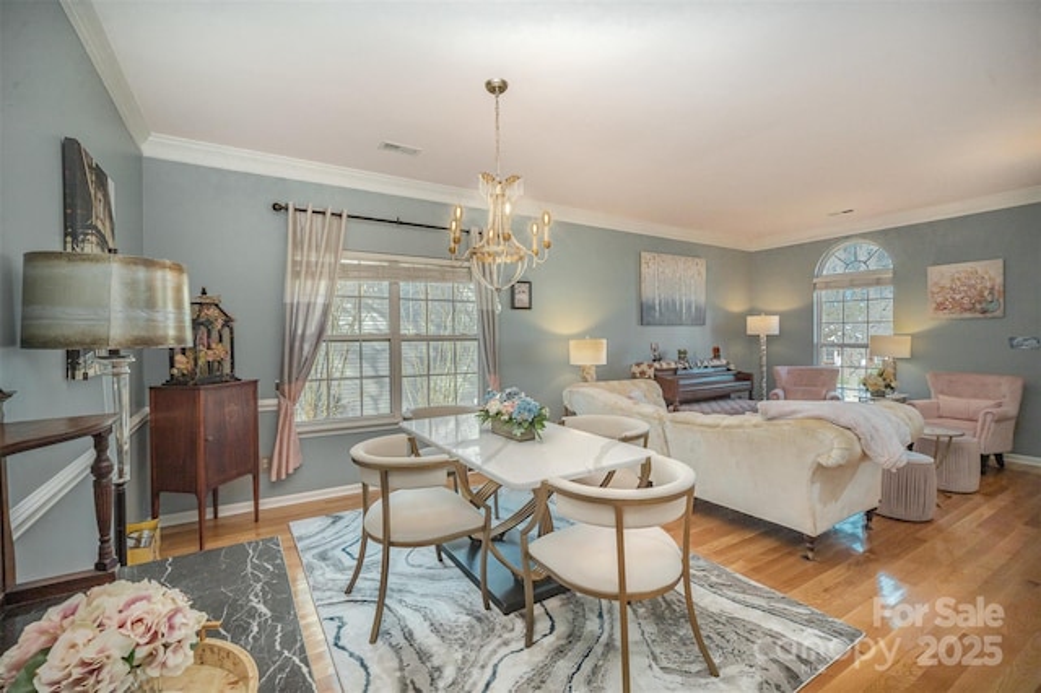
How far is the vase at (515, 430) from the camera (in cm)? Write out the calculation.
Opposite edges: (490, 424), (535, 438)
Actual span ~ 27.1 cm
Span in pixels = sqrt((535 - 490)**2 + (438 - 424)**2) = 47 px
Focal length ~ 460 px
Distance from the camera = focal length * actual span / span in pixels = 460 * 27.1 / 47 = 265.2 cm
